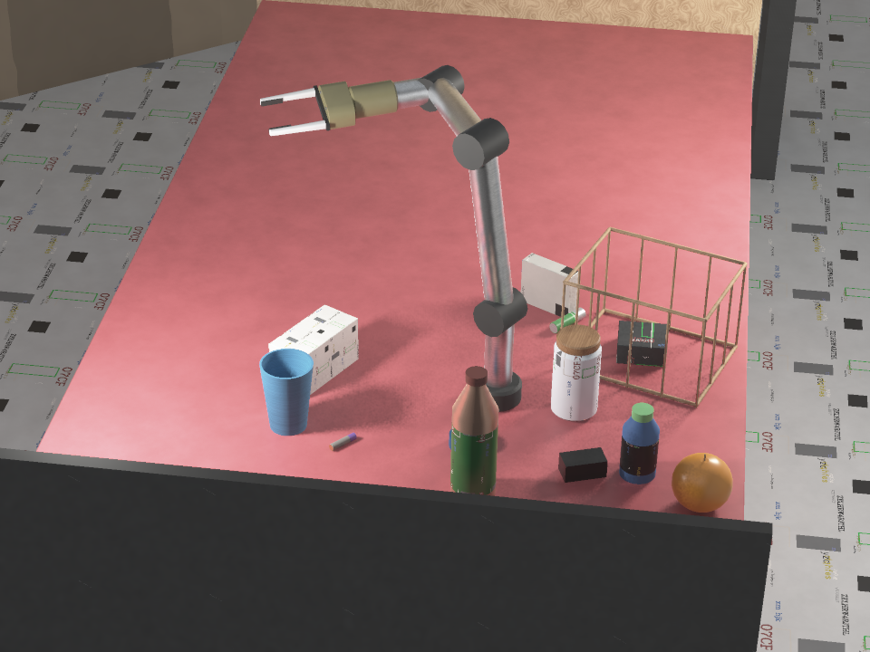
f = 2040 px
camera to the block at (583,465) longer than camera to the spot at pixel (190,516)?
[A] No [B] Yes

B

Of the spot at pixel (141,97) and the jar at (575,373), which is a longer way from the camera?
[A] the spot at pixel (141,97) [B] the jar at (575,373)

A

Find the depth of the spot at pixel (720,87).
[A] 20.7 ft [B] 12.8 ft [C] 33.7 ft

B

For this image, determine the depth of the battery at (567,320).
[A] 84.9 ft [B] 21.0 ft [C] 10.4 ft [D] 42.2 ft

C

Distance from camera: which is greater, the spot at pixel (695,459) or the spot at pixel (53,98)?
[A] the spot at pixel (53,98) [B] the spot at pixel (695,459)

A

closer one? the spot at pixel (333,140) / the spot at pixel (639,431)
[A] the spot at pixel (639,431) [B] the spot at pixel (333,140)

A

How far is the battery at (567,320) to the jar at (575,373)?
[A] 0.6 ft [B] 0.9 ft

B

